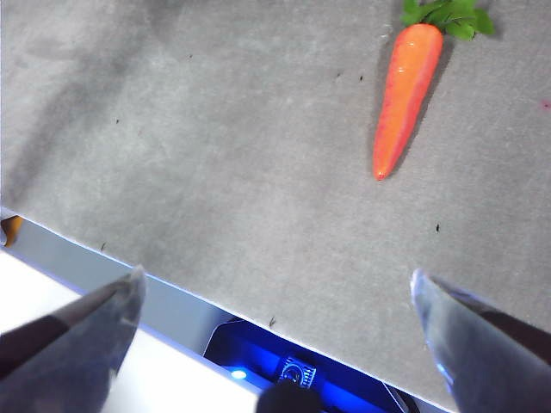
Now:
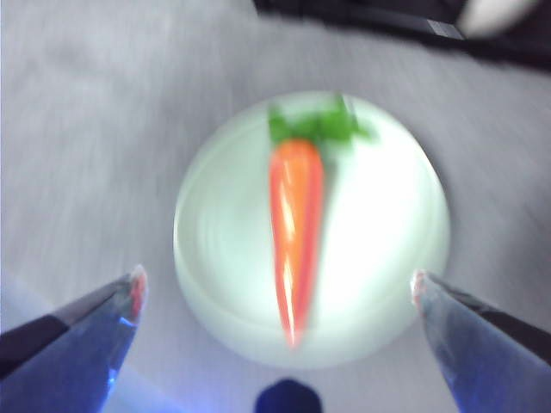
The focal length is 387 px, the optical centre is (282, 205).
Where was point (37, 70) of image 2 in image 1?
[22, 67]
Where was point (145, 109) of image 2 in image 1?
[102, 74]
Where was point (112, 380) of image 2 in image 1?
on the gripper
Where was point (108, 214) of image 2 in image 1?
[86, 151]
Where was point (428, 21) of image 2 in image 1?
out of view
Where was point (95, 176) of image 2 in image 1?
[74, 128]
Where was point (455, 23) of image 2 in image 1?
out of view
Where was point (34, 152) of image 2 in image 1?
[29, 123]
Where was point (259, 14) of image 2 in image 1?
out of view
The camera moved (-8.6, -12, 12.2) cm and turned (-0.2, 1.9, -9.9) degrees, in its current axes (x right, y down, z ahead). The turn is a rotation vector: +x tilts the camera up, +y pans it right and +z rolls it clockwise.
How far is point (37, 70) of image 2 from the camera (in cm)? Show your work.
Same point in image 1: (22, 67)
Lens distortion: small
Without the rotation = (22, 67) rotated by (0.2, -1.9, 9.9) degrees = (31, 18)
Parallax in y = 18 - 70 = -52 px
Pixels from centre = 18 - 205 = -187 px
Depth = (focal length · move down - pixels from centre · move ahead) / parallax = (387 · (-12) - (-187) · 12.2) / (-52) = (-4644 - (-2281.4)) / (-52) = -2362.6 / (-52) = 45.4 cm
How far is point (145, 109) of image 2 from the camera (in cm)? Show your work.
Same point in image 1: (102, 74)
Lens distortion: small
Without the rotation = (102, 74) rotated by (0.2, -1.9, 9.9) degrees = (112, 40)
Parallax in y = 40 - 109 = -69 px
Pixels from centre = 40 - 205 = -165 px
Depth = (focal length · move down - pixels from centre · move ahead) / parallax = (387 · (-12) - (-165) · 12.2) / (-69) = (-4644 - (-2013)) / (-69) = -2631 / (-69) = 38.1 cm
